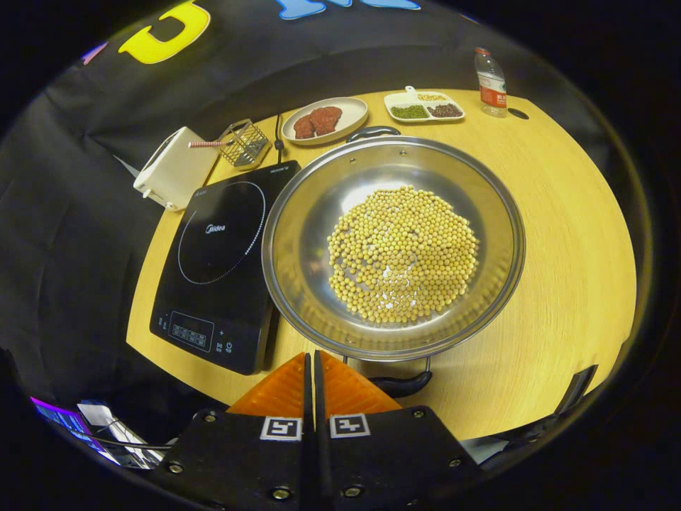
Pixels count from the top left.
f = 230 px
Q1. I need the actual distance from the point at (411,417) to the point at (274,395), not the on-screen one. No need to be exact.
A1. roughly 6 centimetres

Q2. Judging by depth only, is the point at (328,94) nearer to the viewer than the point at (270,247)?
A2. no

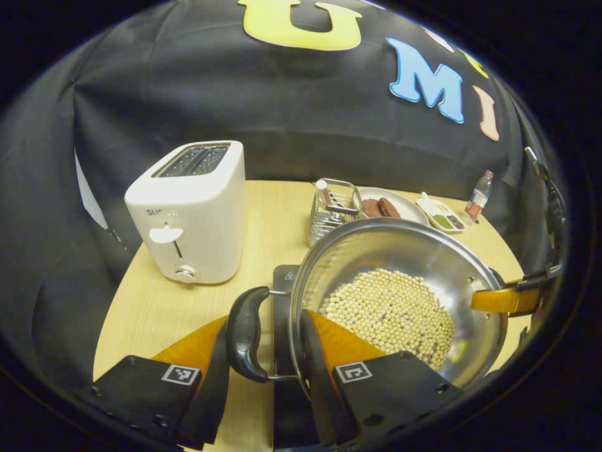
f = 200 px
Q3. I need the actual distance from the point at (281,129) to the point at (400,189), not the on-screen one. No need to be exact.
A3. roughly 46 centimetres

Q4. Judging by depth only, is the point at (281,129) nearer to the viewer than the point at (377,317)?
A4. no

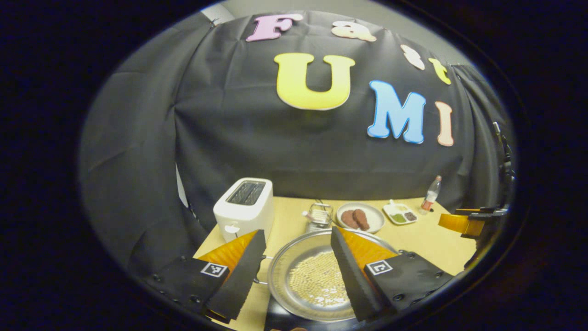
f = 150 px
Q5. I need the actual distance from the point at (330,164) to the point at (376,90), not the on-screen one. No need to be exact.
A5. roughly 46 centimetres

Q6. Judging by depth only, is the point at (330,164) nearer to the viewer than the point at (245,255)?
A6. no

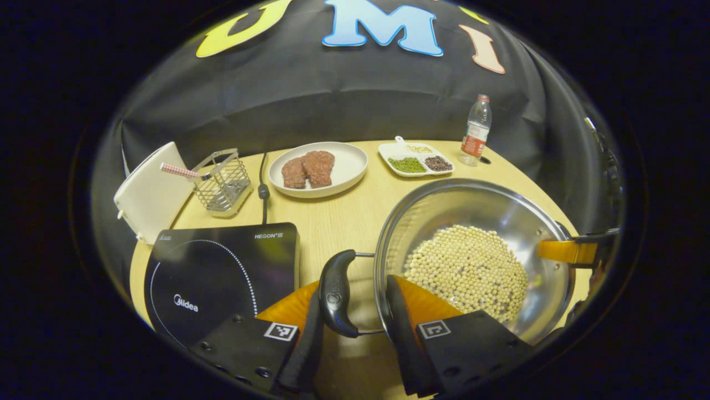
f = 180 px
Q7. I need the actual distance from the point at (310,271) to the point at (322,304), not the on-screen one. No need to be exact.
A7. roughly 11 centimetres

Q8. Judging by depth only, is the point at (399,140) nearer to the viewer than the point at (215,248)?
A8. no

